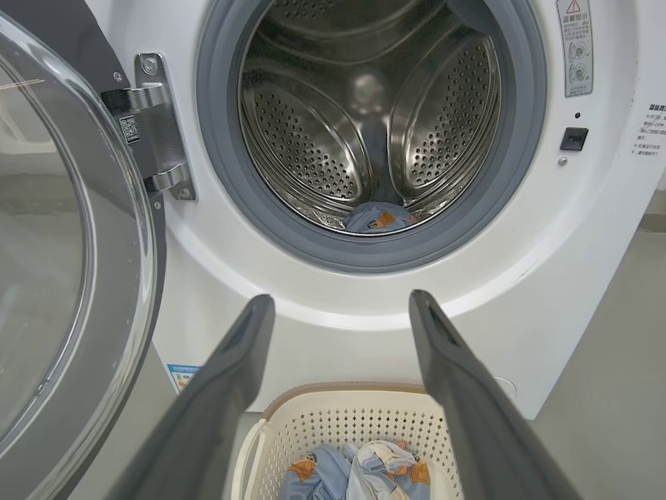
Which is closer to the camera if you compare point (331,164) and point (64,37)? Answer in a sentence.

In this photo, of point (331,164) and point (64,37), the one closer to the camera is point (64,37).

Give me the direct distance from point (664,98) to point (39,400). (in millimeters) Answer in a sentence.

distance from point (664,98) to point (39,400) is roughly 529mm

Estimate how far point (147,110) lies from point (64,37) in the physical scene. (in millimeters) Answer in a sentence.

Point (64,37) and point (147,110) sit about 84mm from each other.

How far back from the lens is point (137,19) in millimeters? Answer in a sentence.

Point (137,19) appears at a camera distance of 279mm.

I'd like the distance from the camera to point (183,98). (in millimeters) Answer in a sentence.

The distance from the camera to point (183,98) is 316mm.

